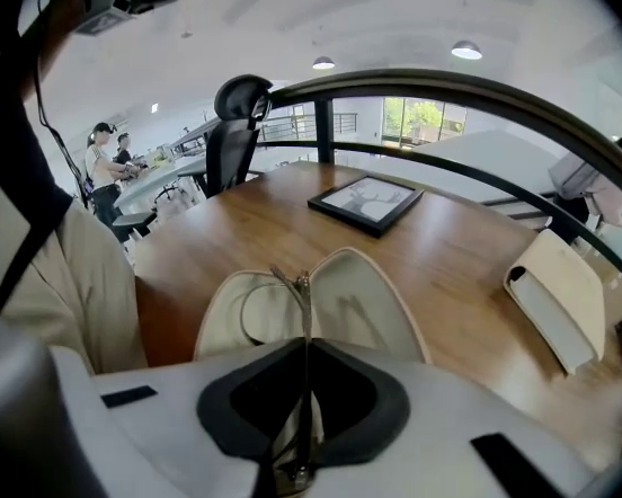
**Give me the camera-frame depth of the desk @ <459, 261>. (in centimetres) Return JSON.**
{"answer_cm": 18.6}

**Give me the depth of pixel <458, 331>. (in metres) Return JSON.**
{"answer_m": 0.124}

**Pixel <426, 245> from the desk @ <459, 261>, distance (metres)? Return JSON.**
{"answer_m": 0.051}

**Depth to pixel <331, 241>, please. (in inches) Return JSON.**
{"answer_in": 9.5}

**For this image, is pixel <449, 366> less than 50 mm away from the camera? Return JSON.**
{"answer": false}

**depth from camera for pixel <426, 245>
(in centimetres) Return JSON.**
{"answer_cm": 21.6}

